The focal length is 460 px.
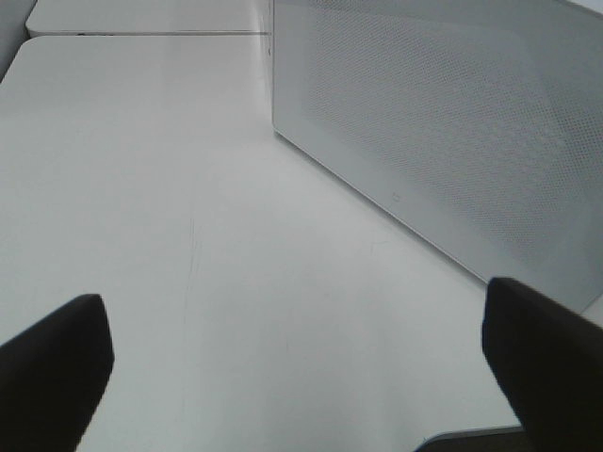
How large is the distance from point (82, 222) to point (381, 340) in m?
0.309

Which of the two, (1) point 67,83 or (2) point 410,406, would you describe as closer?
(2) point 410,406

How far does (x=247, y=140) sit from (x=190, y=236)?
0.153 meters

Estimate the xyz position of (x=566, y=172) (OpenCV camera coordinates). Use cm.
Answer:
(17.4, -2.1, 30.6)

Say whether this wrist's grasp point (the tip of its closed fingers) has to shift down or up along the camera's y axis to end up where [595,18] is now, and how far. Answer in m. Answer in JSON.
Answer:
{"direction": "up", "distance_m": 0.131}

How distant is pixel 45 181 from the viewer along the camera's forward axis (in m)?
0.501

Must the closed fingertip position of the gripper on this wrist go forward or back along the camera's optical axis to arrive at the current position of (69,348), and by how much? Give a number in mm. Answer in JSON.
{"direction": "back", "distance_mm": 20}

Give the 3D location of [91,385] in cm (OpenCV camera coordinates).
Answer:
(-4.9, 4.2, 11.0)

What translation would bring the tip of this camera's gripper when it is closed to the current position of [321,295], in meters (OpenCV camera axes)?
(0.020, 0.049, 0.297)

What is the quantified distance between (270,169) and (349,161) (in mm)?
96

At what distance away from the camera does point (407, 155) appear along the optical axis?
40.9cm

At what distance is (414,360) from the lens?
380mm

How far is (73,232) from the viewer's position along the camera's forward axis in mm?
457

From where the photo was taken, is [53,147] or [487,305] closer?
[487,305]

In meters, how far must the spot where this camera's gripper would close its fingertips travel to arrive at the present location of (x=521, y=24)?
0.250

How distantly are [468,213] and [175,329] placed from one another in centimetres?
26.4

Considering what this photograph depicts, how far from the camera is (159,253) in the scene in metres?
0.442

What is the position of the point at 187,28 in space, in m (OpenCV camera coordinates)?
(-0.175, -0.275, 0.726)

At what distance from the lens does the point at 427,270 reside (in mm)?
439

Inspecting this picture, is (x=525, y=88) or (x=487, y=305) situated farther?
(x=525, y=88)

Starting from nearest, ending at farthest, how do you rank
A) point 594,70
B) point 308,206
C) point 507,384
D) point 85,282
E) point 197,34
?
point 507,384
point 594,70
point 85,282
point 308,206
point 197,34

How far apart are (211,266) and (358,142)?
183 millimetres

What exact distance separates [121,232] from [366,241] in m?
0.242

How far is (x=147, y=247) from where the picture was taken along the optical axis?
447 mm

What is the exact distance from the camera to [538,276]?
0.369 meters

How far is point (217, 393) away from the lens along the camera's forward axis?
0.357 meters

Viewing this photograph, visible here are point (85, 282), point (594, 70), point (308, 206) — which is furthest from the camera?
point (308, 206)
